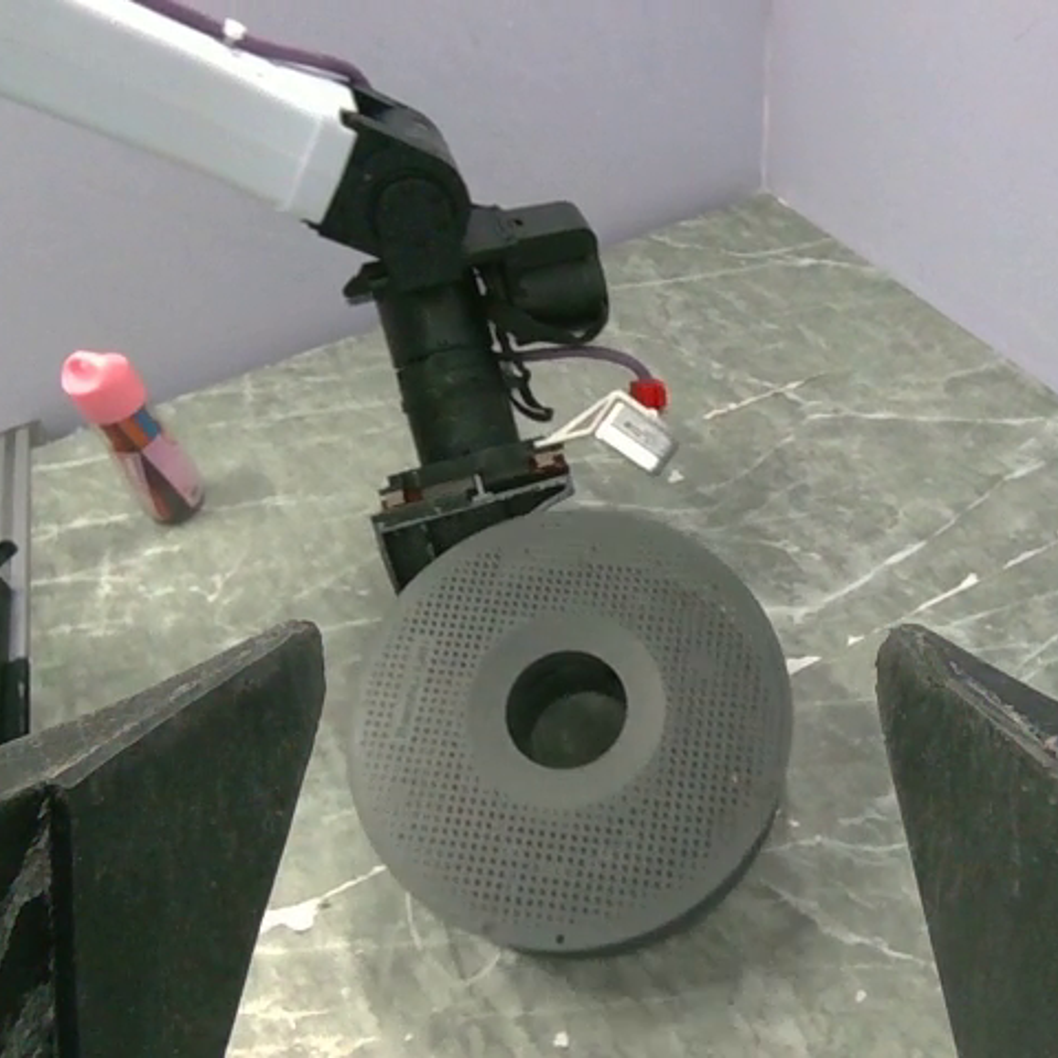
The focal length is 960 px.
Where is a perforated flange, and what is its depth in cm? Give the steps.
Pixel: (563, 847)
Edge pixels: (493, 941), (656, 524)
Span in the image = √((656 − 493)² + (941 − 524)²) = 448 px
Actual span ≈ 19.0 cm
Distance from the camera = focal length × actual span / span in the image = 960 × 19.0 / 448 = 40.7 cm
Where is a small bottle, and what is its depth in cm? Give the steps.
Pixel: (102, 384)
Edge pixels: (79, 351), (191, 515)
Span in the image = √((191 − 79)² + (515 − 351)²) = 199 px
Actual span ≈ 13.4 cm
Distance from the camera = focal length × actual span / span in the image = 960 × 13.4 / 199 = 64.6 cm
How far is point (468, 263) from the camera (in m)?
0.472
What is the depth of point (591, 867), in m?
0.387
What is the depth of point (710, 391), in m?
0.728
